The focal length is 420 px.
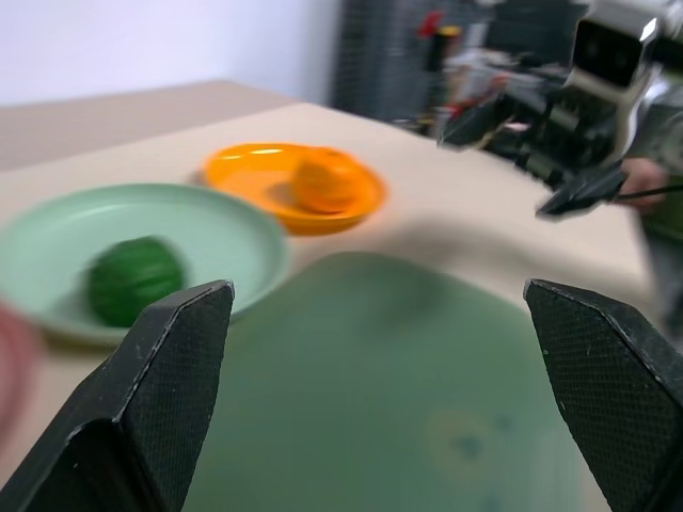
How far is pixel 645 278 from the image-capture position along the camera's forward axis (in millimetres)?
438

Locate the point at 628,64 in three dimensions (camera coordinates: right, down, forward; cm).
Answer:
(16.7, -11.3, 24.1)

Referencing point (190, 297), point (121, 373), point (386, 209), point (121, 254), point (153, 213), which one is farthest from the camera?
point (386, 209)

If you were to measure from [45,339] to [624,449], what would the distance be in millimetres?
270

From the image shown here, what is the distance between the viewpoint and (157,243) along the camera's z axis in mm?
264

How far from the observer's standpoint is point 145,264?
24.6 centimetres

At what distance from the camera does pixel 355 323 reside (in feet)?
0.95

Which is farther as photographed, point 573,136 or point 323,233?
point 323,233

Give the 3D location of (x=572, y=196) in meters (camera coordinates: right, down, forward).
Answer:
(0.128, -0.034, 0.231)

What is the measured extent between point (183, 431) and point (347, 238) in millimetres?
333

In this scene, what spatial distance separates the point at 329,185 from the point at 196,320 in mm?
334

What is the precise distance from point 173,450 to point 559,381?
0.08 meters

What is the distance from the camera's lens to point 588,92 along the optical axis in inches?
10.28

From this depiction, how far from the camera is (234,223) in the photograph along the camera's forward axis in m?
0.37

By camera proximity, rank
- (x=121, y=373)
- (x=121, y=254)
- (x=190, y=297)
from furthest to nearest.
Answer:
(x=121, y=254), (x=190, y=297), (x=121, y=373)

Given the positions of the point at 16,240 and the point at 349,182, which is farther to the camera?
the point at 349,182

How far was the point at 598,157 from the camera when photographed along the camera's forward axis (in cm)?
26.5

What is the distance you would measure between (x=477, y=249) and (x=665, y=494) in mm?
372

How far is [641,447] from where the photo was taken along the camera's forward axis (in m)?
0.06

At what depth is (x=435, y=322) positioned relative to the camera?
0.31 meters

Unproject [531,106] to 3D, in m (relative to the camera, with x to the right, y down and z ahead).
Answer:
(0.128, -0.102, 0.280)

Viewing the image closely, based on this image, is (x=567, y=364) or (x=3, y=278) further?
(x=3, y=278)

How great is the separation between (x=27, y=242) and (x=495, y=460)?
34.6cm
